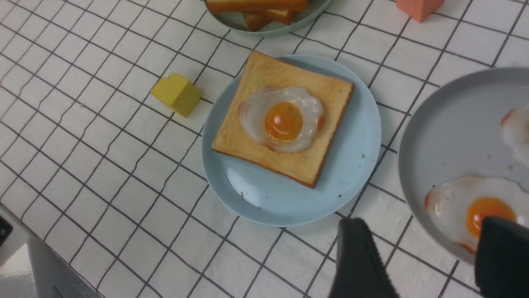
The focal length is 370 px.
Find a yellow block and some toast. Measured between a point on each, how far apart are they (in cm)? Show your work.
Yellow block: pixel (175, 91), depth ≈ 43.1 cm
Toast: pixel (269, 73), depth ≈ 40.7 cm
Difference across the image ≈ 10.9 cm
Depth difference = 43.1 − 40.7 = 2.4 cm
Total distance = √(difference across the image² + depth difference²) = √(10.9² + 2.4²) = 11.2 cm
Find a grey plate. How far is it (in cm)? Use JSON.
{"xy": [451, 138], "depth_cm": 35.5}
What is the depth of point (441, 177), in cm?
34.4
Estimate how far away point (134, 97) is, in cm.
49.8
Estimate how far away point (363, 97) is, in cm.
38.3
